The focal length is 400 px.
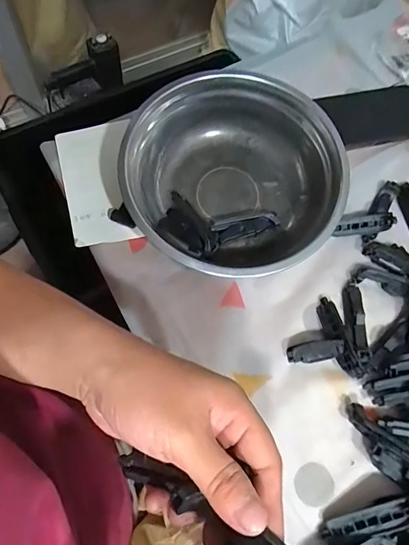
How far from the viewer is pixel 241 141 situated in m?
0.422

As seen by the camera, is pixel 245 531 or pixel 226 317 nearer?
pixel 245 531

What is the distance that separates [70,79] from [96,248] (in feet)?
2.637

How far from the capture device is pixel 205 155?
16.41 inches

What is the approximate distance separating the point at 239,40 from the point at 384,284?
39.95 inches

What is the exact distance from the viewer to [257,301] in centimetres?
37.3

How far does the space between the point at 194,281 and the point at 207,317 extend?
0.037 m

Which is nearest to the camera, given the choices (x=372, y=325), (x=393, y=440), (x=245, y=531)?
(x=245, y=531)

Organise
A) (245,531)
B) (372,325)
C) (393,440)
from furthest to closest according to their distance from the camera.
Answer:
(372,325) → (393,440) → (245,531)

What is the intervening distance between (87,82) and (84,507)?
1007 millimetres

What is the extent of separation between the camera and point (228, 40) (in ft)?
3.791

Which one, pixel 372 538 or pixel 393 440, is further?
pixel 393 440

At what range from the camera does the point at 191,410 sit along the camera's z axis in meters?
0.193

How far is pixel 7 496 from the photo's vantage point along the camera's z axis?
0.195m

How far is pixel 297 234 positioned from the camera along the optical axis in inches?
14.78

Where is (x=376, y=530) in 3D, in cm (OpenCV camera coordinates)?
(12.9, 19.3, 29.8)

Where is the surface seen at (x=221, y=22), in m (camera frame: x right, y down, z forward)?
(0.049, -0.710, 1.131)

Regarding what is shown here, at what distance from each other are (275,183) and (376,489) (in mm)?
294

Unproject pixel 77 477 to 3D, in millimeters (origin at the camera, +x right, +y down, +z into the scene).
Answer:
(-100, 162, 313)

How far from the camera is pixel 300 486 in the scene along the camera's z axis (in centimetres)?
32.1

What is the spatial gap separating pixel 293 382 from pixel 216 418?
173mm

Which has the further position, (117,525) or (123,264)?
(123,264)

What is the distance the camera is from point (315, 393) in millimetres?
352
